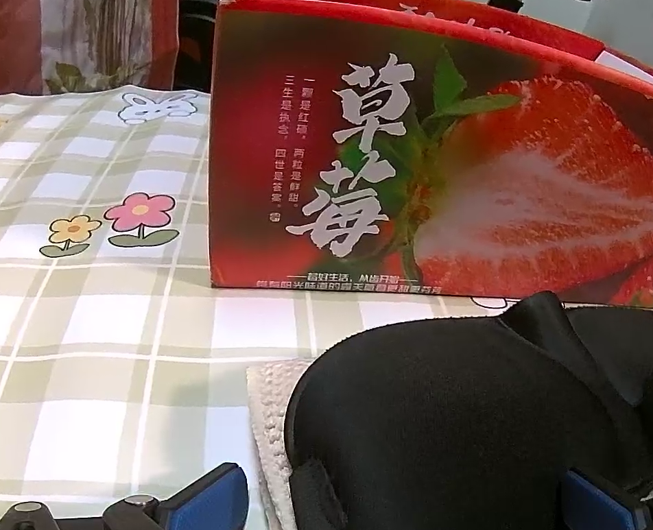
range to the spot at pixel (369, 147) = 199 millimeters
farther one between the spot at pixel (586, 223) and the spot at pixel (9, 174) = the spot at pixel (9, 174)
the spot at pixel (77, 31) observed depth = 659 millimeters
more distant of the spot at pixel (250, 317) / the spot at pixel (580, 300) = the spot at pixel (580, 300)
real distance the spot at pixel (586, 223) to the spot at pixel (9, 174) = 365 millimeters
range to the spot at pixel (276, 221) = 216 millimeters
